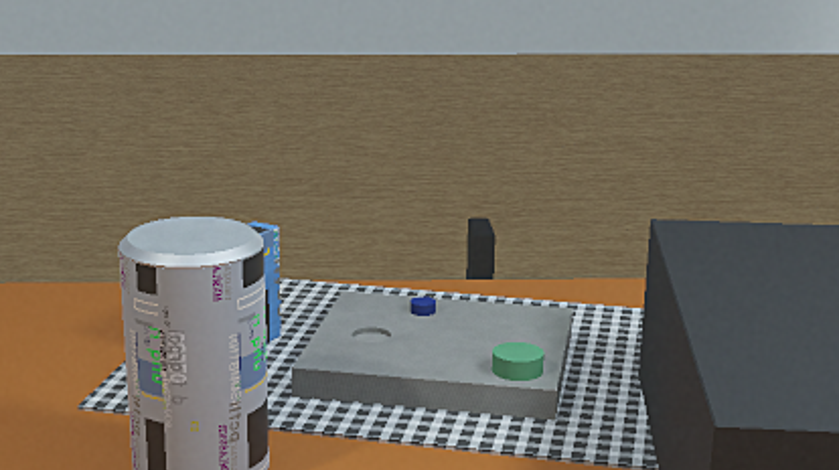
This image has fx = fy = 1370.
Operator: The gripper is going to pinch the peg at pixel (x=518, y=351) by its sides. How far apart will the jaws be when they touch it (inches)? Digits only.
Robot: 1.1
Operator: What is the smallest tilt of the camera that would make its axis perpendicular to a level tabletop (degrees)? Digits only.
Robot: 72
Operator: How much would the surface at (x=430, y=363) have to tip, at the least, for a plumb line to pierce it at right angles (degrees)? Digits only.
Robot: 0
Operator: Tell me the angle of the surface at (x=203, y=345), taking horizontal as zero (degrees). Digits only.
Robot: 90
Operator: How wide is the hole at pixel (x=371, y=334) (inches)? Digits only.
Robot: 0.9
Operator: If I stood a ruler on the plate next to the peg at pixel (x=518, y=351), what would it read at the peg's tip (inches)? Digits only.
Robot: 0.4
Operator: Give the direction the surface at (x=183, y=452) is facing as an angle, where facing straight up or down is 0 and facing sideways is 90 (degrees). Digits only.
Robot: 90
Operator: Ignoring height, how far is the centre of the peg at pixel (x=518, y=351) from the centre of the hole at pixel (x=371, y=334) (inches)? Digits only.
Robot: 3.7
